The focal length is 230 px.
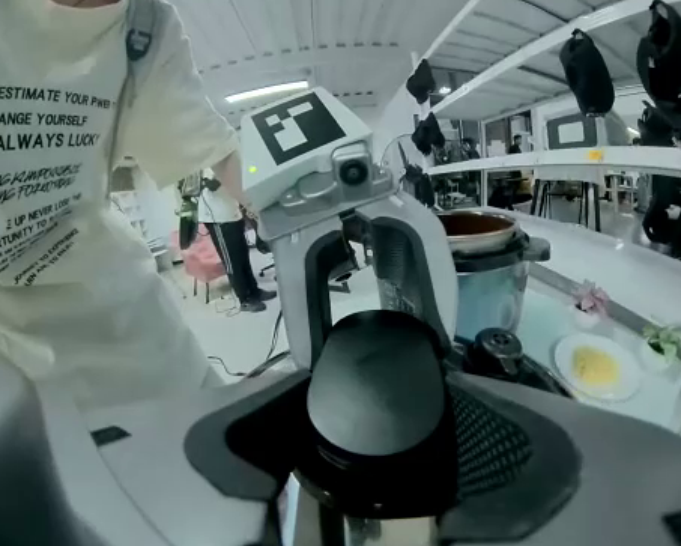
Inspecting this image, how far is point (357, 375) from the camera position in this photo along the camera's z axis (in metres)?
0.085

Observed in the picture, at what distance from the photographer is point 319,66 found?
2.706 meters

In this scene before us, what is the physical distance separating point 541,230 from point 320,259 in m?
1.352

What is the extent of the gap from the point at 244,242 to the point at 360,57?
9.747 feet

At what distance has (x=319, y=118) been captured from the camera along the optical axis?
0.141 metres

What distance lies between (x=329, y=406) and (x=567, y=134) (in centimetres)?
116.2

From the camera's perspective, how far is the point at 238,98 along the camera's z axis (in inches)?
108.37

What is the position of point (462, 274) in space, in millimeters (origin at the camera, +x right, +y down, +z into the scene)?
(138, 2, 235)

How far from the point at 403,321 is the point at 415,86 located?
1.850 m

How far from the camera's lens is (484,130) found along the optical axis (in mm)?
1478

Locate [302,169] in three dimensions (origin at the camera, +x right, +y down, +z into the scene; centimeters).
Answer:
(-2.6, -6.7, 14.2)

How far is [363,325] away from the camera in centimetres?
10.6

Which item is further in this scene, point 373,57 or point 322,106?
point 373,57

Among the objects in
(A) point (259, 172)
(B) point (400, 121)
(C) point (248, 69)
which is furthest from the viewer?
(B) point (400, 121)

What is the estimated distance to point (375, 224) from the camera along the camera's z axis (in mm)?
148

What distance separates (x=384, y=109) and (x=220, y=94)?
314.3 centimetres

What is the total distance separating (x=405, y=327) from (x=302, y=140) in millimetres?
131

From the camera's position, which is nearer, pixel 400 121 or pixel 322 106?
pixel 322 106

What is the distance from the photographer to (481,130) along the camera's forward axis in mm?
1487

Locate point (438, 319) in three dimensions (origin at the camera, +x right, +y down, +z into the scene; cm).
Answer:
(5.2, 2.6, 11.3)

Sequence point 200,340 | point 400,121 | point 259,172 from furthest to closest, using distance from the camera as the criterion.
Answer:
point 400,121
point 200,340
point 259,172

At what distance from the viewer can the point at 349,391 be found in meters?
0.079
